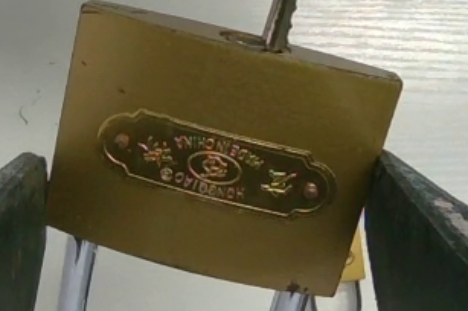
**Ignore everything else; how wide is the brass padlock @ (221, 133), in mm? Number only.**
64

